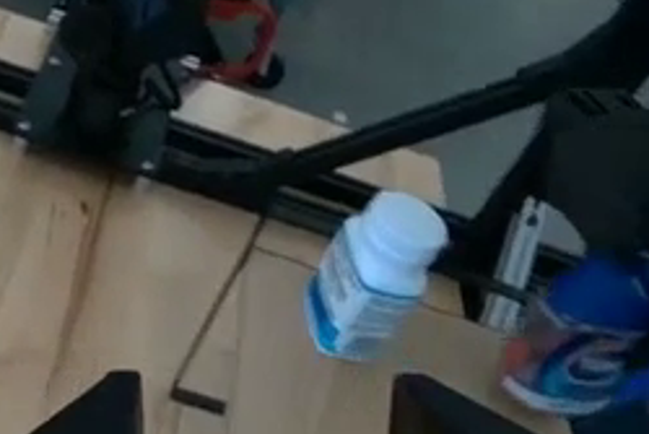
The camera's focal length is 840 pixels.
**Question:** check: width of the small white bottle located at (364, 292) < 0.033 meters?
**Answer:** no

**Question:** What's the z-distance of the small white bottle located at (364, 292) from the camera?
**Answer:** 41.7 centimeters

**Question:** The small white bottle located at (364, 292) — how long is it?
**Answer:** 9.3 centimeters

